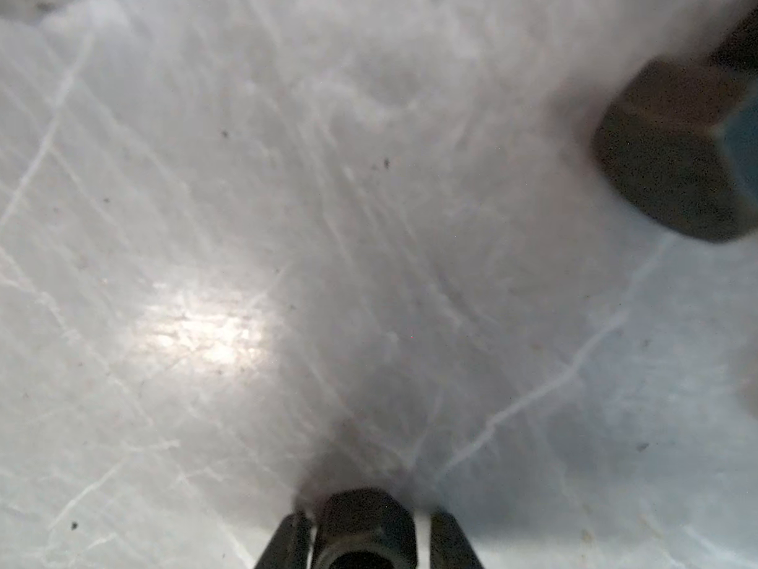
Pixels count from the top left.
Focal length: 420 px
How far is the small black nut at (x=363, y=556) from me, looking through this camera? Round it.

Approx. 9 cm.

